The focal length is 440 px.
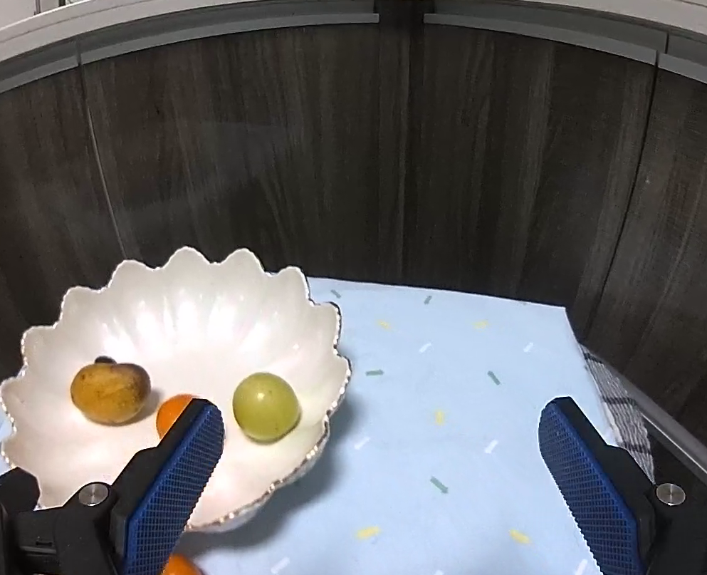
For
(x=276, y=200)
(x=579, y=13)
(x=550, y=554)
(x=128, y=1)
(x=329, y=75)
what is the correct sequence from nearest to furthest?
(x=550, y=554) < (x=579, y=13) < (x=128, y=1) < (x=329, y=75) < (x=276, y=200)

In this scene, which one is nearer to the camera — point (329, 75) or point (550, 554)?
point (550, 554)

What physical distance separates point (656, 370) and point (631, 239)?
0.439 ft

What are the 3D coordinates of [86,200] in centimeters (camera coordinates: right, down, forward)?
(-34.3, -10.9, 47.8)

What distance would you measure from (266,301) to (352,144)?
1.075 feet

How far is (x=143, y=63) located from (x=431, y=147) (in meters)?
0.405

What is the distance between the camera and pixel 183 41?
0.434m

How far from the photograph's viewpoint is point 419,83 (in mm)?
572

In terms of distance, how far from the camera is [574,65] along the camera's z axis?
1.105ft

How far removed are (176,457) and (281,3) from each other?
544mm

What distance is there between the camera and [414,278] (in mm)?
758

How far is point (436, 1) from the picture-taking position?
480 millimetres

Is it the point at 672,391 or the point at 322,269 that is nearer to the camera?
the point at 672,391

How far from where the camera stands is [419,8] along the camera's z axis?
1.682 ft

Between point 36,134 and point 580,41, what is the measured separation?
59.9cm

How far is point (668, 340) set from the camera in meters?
0.330

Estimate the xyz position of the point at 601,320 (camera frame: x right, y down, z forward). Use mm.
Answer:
(259, 35, 407)

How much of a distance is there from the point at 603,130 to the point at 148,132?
50.4 centimetres

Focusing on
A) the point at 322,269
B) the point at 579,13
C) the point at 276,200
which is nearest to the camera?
the point at 579,13

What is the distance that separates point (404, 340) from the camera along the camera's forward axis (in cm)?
39.8

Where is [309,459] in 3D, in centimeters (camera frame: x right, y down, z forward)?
(-2.5, 9.5, 23.0)

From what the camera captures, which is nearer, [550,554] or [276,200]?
[550,554]

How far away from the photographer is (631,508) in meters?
0.061
